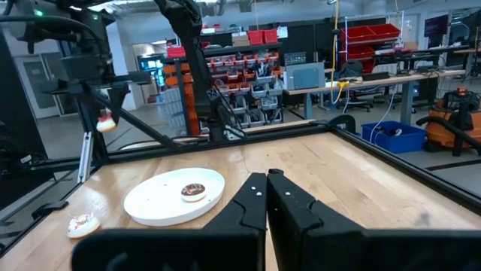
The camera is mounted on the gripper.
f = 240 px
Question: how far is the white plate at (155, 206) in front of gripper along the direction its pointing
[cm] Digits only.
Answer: 28.9

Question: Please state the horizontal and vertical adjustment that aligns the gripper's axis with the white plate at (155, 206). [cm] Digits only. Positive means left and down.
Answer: (17.4, 23.3)

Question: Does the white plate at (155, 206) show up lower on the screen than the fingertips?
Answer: yes

